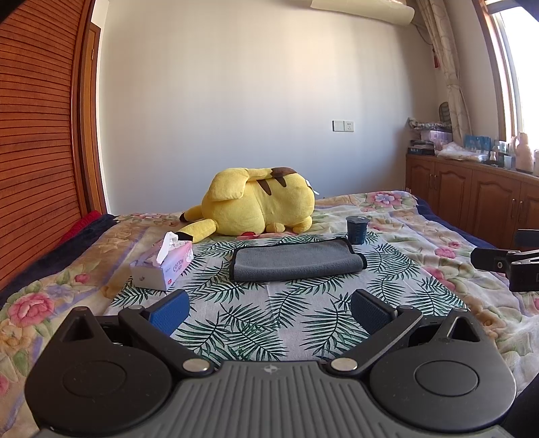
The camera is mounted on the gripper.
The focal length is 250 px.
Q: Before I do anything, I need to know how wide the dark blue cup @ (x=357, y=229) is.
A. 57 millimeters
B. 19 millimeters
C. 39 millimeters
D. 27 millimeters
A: A
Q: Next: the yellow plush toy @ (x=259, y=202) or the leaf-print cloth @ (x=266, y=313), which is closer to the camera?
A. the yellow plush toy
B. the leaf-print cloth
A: B
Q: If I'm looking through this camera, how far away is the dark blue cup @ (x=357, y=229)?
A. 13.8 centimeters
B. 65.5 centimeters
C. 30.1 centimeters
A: B
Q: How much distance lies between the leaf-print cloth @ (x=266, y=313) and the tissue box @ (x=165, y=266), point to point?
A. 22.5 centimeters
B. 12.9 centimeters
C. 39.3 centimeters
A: A
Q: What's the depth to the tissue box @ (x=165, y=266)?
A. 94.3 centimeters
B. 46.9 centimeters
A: B
